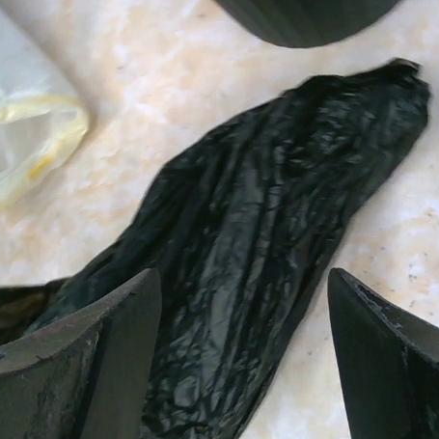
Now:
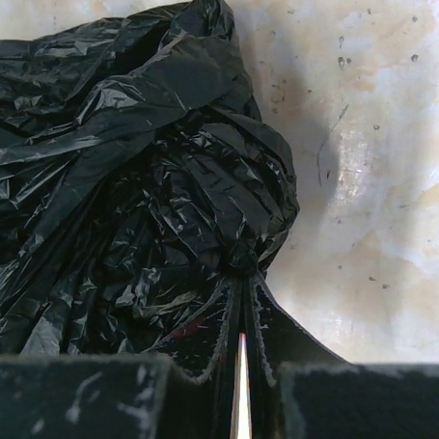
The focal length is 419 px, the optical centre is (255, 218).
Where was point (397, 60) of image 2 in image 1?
out of view
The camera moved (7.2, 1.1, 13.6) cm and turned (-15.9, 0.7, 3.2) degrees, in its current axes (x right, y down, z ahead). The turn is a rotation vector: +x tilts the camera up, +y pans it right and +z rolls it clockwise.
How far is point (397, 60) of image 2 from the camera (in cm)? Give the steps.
Same point in image 1: out of view, so can't triangulate
Depth ≈ 14.3 cm
